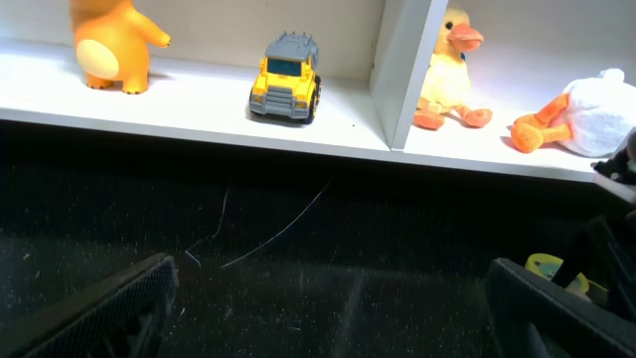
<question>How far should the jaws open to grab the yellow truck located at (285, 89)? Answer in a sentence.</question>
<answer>The yellow truck located at (285, 89) measures 0.061 m across.</answer>
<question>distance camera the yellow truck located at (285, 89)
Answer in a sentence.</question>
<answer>From the lens, the yellow truck located at (285, 89) is about 0.289 m away.</answer>
